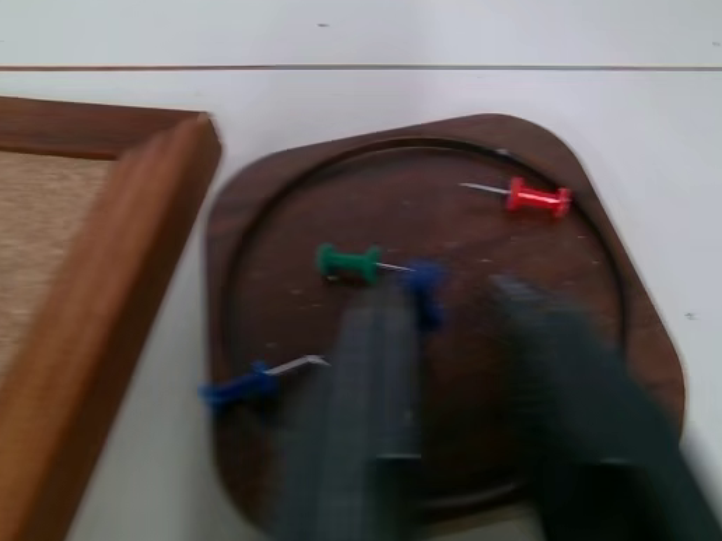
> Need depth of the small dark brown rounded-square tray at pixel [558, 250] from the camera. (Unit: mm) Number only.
124
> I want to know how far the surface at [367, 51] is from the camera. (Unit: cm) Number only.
17.4
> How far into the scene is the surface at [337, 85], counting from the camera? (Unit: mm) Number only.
165
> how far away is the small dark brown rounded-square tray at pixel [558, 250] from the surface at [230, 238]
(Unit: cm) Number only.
7.5
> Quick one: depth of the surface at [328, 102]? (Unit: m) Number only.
0.161
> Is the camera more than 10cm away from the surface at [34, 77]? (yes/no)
Yes.
